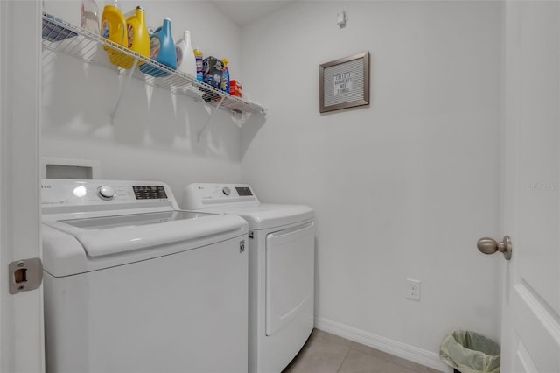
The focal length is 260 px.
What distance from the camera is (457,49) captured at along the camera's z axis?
149 cm

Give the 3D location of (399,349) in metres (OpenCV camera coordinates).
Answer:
(0.77, 1.06, 1.65)

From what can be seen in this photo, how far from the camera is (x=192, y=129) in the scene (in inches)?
78.4

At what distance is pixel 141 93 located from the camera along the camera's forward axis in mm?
1657

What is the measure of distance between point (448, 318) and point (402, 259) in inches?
15.7

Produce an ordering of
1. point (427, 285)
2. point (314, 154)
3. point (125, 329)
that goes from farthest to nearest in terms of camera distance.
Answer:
point (314, 154) → point (427, 285) → point (125, 329)

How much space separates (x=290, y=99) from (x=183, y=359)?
1864 millimetres

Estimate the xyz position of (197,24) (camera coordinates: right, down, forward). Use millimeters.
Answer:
(-644, -1264, 1989)

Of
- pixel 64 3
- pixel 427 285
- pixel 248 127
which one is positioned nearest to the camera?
pixel 64 3

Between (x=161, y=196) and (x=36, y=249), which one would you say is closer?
(x=36, y=249)

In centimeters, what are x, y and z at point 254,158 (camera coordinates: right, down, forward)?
(-24, -25, 234)

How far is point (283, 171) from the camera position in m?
2.16

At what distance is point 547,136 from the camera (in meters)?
0.49

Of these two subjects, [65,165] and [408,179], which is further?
[408,179]

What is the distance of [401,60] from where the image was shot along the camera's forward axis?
167cm

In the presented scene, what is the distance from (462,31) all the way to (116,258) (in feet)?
6.65

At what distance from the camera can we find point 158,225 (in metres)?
0.93

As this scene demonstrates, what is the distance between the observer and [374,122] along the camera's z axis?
1771 millimetres

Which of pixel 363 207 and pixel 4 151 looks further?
pixel 363 207

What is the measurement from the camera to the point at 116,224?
101cm

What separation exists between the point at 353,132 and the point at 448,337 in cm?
138

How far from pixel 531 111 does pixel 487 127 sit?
3.46ft

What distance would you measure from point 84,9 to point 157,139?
0.76 m
